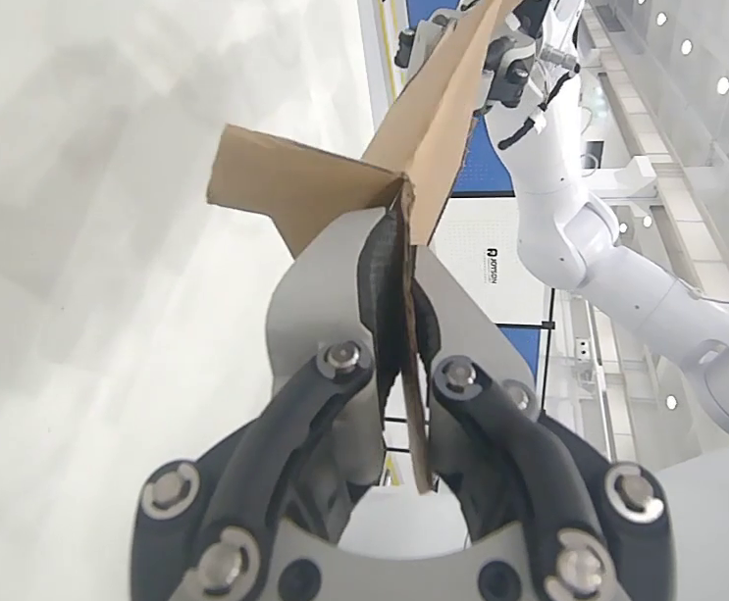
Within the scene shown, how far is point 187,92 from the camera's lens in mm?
285

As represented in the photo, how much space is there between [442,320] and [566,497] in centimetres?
4.3

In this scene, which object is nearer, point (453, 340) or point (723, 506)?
point (453, 340)

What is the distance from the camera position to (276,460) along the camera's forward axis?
0.247 ft

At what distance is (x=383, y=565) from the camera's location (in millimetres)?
63

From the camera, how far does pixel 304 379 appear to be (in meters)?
0.088

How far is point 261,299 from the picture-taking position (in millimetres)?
401

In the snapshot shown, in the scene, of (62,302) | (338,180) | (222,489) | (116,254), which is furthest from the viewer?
(116,254)

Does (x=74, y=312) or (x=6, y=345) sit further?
(x=74, y=312)

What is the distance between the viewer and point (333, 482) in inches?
3.51

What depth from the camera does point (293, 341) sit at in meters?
0.097

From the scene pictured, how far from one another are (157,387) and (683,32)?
7310 millimetres

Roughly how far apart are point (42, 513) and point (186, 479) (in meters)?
0.192

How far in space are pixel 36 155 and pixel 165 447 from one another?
178mm

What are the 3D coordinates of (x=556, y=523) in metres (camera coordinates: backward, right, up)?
(-0.063, 0.026, -0.030)

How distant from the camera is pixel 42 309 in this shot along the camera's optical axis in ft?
0.685

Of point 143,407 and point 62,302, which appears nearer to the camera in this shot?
point 62,302

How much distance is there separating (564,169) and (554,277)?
0.500 feet

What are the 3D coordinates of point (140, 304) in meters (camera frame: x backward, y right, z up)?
(-0.266, -0.122, -0.002)

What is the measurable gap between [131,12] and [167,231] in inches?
4.66

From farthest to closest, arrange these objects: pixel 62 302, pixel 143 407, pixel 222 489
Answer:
pixel 143 407
pixel 62 302
pixel 222 489

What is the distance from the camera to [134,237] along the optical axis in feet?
0.842

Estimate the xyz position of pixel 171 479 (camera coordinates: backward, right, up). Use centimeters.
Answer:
(-7.5, -2.9, -2.7)
